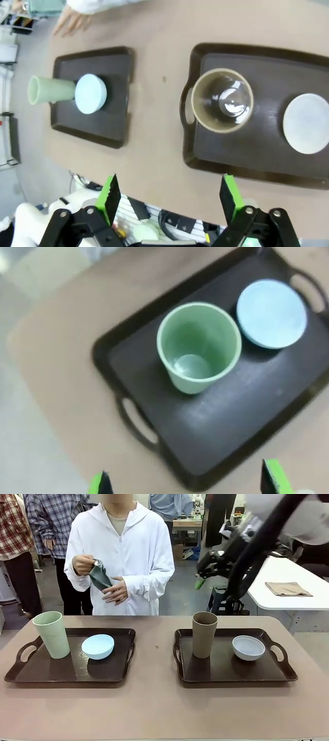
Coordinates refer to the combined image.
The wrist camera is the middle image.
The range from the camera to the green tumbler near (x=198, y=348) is 0.411 meters.
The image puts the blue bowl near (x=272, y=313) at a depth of 0.414 meters.
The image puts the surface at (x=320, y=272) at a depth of 0.474 meters.
